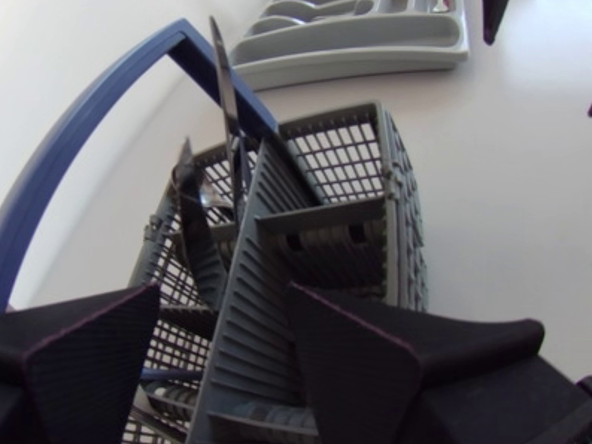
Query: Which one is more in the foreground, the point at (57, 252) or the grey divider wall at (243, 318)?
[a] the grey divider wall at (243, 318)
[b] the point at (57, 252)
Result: a
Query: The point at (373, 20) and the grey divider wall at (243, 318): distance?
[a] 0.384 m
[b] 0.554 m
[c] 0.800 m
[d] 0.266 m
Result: a
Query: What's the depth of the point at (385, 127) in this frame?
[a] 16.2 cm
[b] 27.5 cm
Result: a
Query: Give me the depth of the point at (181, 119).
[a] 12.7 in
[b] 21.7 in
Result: b
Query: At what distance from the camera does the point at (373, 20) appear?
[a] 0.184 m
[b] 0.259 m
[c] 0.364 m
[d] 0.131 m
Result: c
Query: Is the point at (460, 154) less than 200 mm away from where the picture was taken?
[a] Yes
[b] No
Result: b
